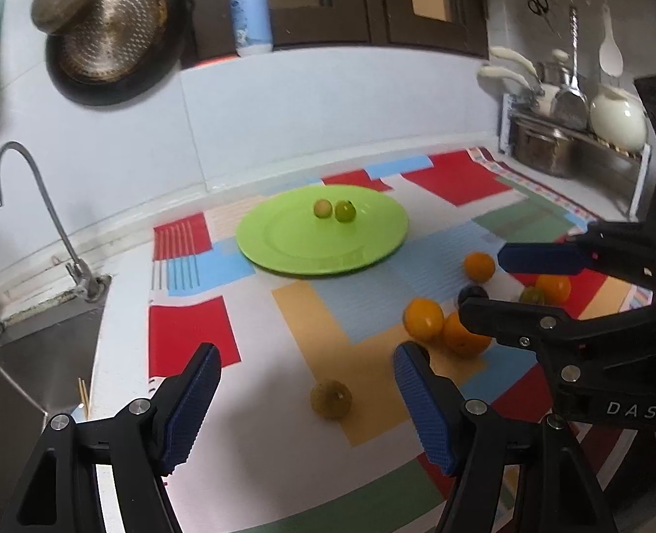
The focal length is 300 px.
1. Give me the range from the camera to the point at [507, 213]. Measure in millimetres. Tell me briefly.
In this image, the depth of the point at [507, 213] is roughly 407 mm.
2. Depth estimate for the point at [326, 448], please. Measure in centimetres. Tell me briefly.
The point at [326, 448] is at a depth of 17.3 cm.
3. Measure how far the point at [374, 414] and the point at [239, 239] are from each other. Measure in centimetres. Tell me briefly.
Straight-line distance, the point at [374, 414] to the point at [239, 239]: 25.6 cm.
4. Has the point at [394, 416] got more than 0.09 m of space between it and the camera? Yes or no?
yes
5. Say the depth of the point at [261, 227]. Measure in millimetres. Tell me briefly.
The camera is separated from the point at [261, 227] by 390 mm.
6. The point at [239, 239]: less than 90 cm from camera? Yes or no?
yes
